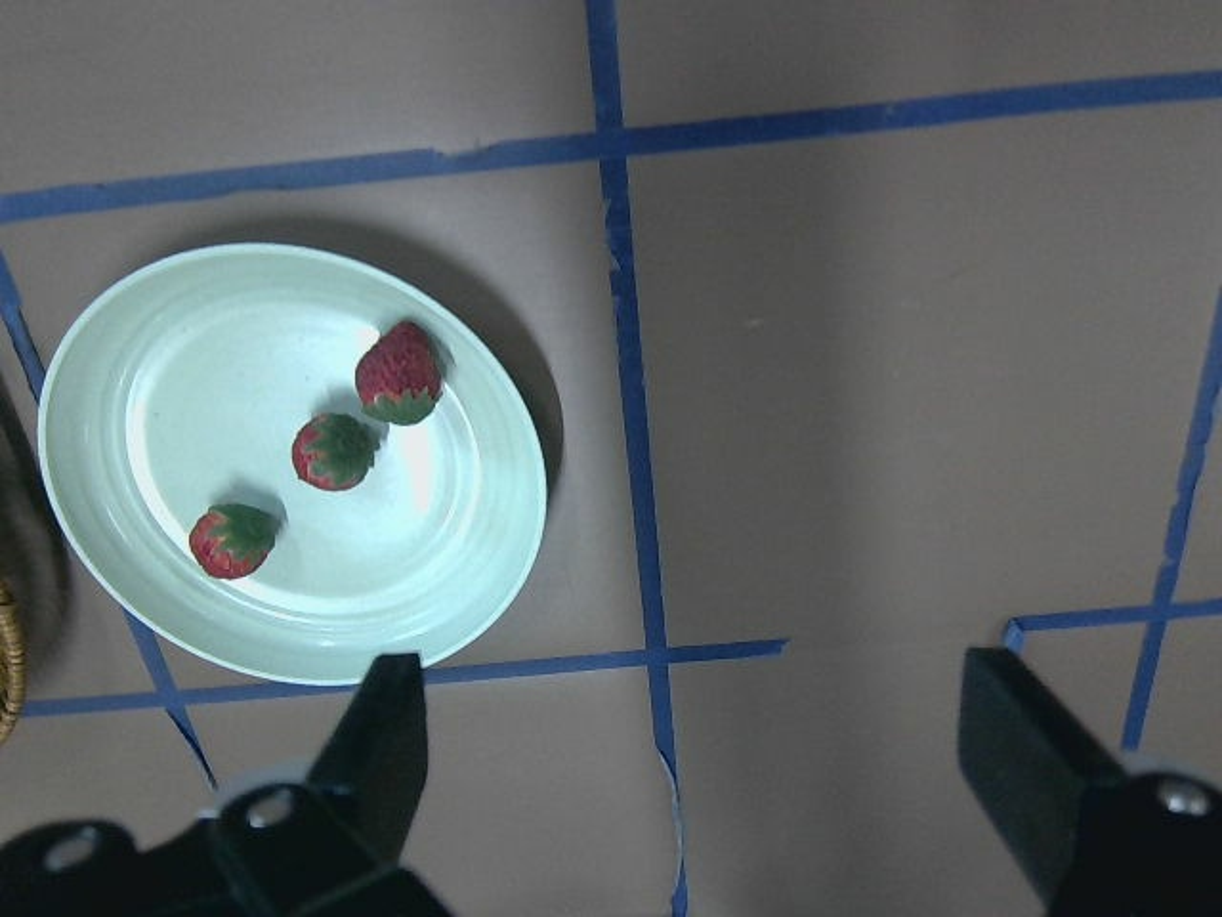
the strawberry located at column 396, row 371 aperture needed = 30 mm
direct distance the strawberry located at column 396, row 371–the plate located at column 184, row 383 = 97 mm
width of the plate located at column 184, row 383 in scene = 194 mm
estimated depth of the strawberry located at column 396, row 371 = 324 mm
